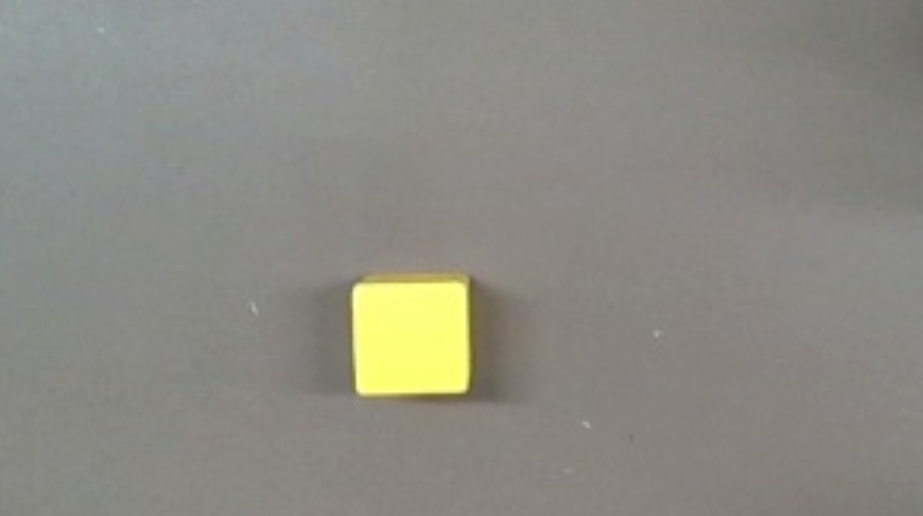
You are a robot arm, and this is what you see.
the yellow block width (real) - 0.050 m
